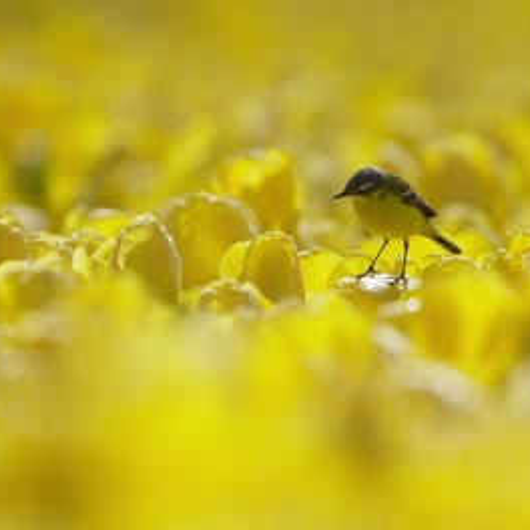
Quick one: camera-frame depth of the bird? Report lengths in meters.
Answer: The bird appears at a camera distance of 2.14 meters.
